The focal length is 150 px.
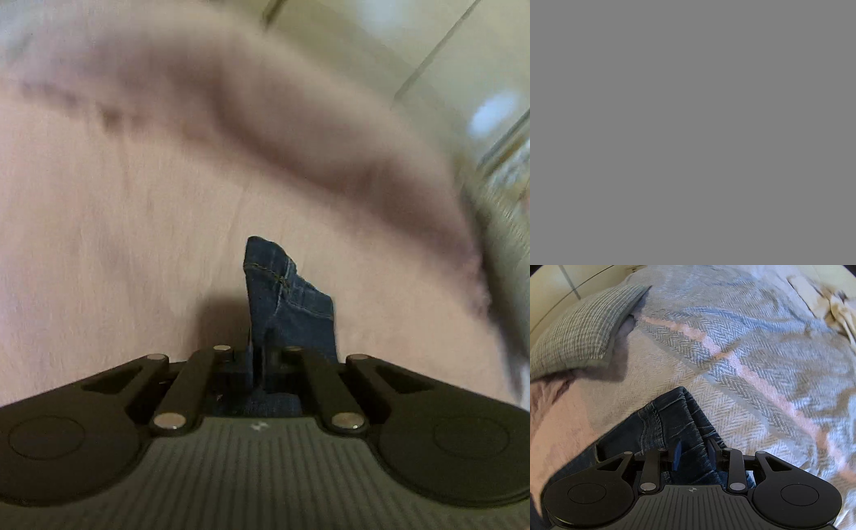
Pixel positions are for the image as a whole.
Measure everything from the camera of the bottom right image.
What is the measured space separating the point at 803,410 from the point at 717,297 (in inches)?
11.99

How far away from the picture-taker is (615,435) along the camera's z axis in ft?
0.575

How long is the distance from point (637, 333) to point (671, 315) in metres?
0.088

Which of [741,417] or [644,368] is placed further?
[644,368]

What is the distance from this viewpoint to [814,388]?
174 mm

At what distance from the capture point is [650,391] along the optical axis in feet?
0.768

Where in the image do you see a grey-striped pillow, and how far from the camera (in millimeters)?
[574,330], 205 millimeters

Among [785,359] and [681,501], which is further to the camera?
[785,359]

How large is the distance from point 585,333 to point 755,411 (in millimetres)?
310

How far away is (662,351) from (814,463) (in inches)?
11.72

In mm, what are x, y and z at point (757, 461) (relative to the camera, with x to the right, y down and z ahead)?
(40, 31, 79)

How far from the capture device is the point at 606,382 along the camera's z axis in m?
0.262

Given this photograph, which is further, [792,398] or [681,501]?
[792,398]

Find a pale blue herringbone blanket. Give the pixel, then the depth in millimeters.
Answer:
(764,350), 221 millimeters

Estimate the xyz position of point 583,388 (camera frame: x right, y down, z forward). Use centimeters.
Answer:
(-23.2, -4.3, 27.1)

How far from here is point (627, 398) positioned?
23.9 cm

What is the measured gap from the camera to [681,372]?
232 mm

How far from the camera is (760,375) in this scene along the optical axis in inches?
7.95

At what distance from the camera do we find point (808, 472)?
0.430ft
